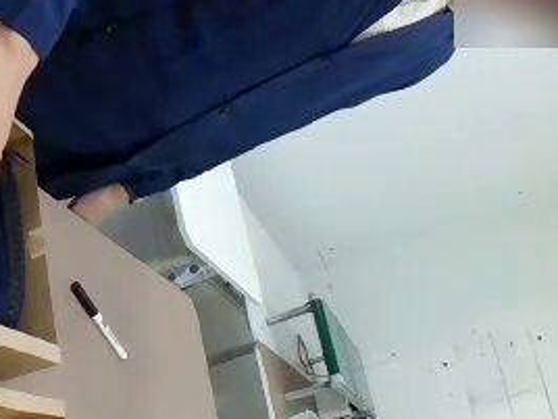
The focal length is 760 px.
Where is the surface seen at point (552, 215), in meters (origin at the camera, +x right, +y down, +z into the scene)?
(1.454, 0.004, 3.851)

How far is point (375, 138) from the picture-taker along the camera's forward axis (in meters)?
3.23

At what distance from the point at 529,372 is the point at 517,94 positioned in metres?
1.36

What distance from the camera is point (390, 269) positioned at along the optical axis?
12.756 feet

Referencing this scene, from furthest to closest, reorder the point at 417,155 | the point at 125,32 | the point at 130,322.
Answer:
the point at 417,155 → the point at 130,322 → the point at 125,32

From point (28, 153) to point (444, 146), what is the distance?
2833mm

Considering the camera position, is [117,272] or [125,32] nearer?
[125,32]

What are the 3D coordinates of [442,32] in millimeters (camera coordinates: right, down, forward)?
(206, -226, 926)

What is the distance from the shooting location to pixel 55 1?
0.57 m

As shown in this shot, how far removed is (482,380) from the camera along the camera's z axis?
357.3 cm

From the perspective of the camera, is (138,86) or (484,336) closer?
(138,86)

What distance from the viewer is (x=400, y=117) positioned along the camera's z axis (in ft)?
10.33

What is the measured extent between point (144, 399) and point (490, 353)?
2.93 metres

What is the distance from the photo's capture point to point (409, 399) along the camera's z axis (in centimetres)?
360.8

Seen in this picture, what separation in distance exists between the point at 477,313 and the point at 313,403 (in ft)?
5.09

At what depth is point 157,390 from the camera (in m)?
1.05

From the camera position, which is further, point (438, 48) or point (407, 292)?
point (407, 292)

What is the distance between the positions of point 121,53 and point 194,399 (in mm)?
584

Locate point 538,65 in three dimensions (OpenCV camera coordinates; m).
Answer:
(1.083, -0.623, 3.023)

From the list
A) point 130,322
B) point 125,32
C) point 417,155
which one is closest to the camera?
point 125,32

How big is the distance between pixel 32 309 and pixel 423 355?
10.600ft

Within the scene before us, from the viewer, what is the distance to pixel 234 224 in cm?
198.0

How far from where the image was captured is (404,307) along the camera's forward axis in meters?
3.80
